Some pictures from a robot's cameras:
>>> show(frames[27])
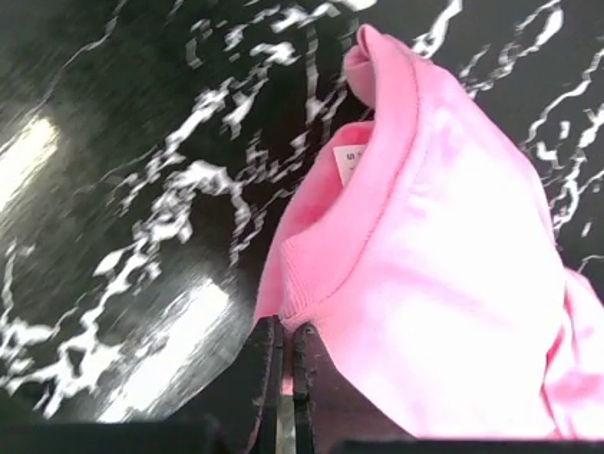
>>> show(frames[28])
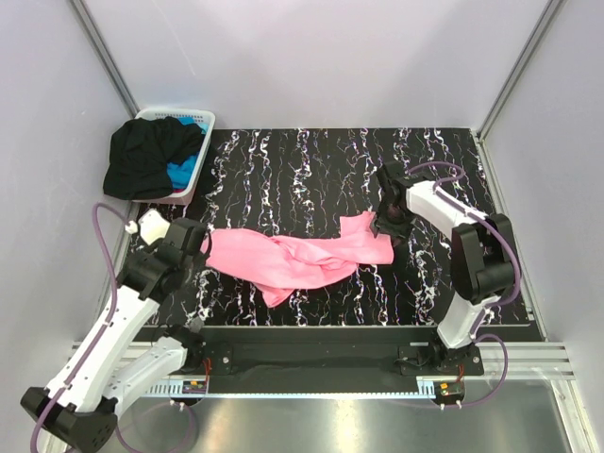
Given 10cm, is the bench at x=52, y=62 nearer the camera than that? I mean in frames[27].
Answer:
no
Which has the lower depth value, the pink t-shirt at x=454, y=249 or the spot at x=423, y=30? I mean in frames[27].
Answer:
the pink t-shirt at x=454, y=249
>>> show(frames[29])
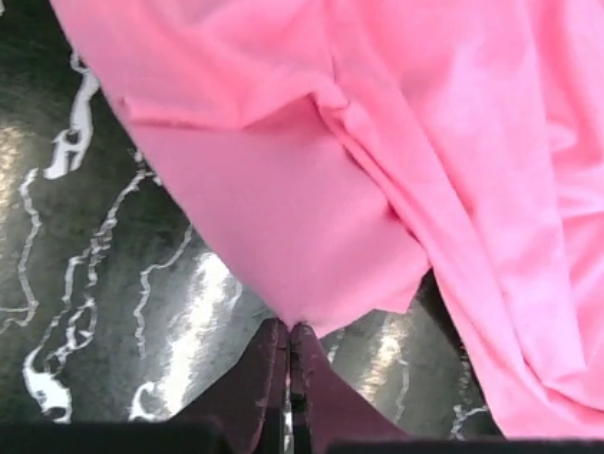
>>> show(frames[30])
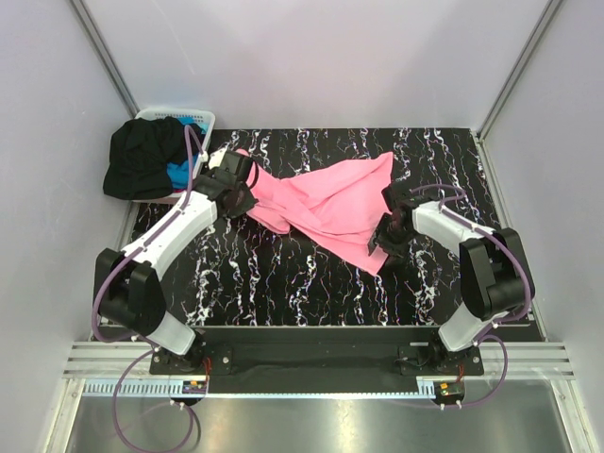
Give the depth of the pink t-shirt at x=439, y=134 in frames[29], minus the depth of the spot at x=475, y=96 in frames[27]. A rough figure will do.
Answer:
-9cm
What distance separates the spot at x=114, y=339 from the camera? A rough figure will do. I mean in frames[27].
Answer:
29cm
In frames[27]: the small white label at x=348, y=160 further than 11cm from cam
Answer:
yes
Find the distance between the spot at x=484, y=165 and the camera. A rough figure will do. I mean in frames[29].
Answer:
27cm
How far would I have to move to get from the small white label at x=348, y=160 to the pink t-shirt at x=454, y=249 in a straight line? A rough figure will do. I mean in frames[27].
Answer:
5cm
